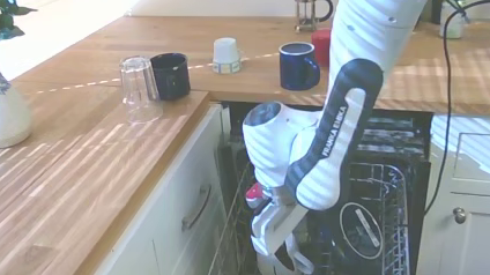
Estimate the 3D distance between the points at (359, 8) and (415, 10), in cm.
7.1
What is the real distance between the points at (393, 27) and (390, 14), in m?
0.020
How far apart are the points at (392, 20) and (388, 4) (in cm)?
2.3
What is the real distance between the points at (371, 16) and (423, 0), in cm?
6.9
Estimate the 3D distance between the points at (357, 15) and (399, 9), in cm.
5.1
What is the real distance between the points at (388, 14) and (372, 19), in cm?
2.0
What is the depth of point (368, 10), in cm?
58.6
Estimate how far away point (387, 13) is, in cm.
58.0
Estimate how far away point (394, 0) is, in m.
0.571
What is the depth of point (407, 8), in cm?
58.0
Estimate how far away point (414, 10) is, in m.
0.588
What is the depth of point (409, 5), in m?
0.578
